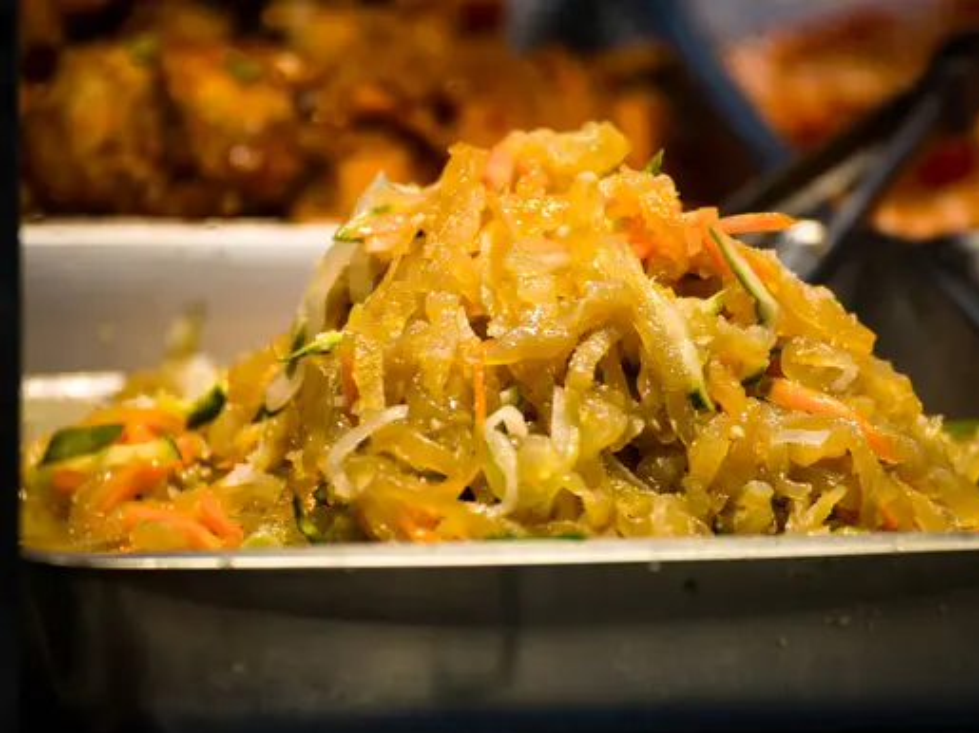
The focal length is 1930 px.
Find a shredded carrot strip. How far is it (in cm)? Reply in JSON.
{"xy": [827, 409], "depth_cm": 34.8}
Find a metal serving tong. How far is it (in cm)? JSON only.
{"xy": [873, 154], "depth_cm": 51.1}
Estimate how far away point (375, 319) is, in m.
0.351
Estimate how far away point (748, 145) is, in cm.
60.8
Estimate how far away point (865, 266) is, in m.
0.470
